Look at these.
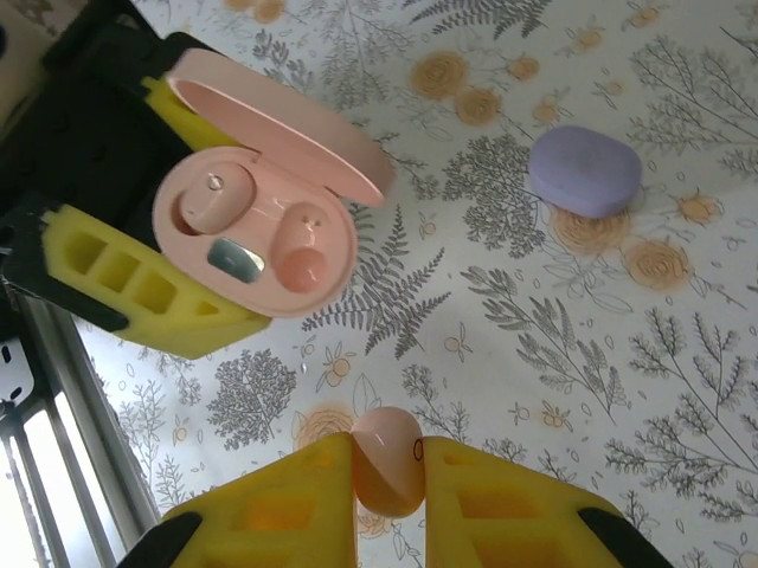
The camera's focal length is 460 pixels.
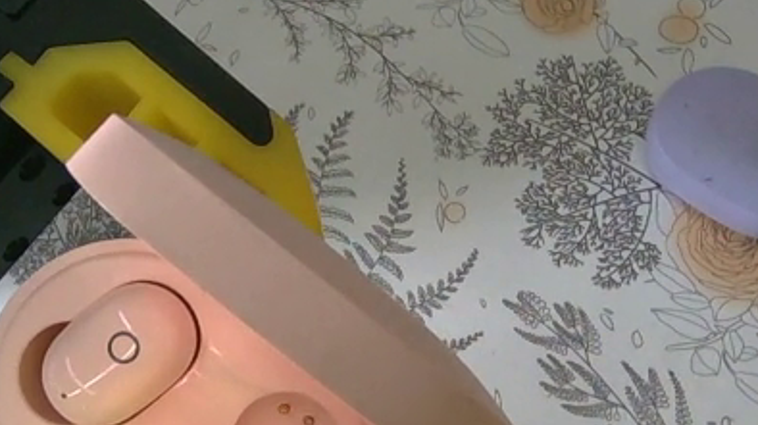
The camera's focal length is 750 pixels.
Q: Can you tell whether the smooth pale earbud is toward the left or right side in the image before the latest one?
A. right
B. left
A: B
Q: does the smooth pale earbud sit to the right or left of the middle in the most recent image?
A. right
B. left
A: B
